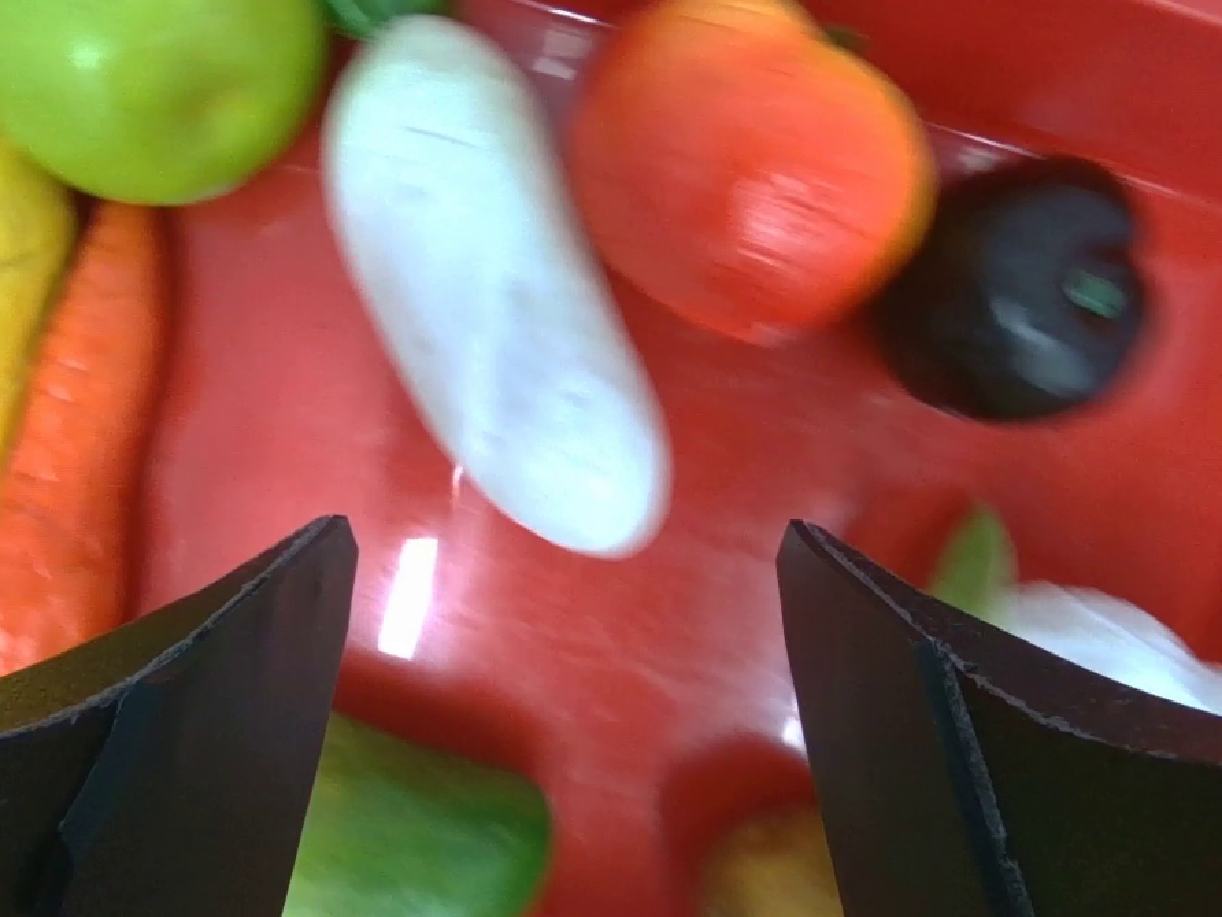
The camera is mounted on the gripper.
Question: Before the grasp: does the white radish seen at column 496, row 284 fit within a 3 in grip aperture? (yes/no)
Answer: Yes.

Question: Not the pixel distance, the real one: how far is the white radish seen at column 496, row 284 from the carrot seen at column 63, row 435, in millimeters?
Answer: 113 mm.

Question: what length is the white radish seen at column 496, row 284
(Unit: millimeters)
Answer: 126 mm.

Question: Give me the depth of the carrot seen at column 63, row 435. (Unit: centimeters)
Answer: 21.3 cm.

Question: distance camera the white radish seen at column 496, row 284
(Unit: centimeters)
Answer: 19.0 cm.

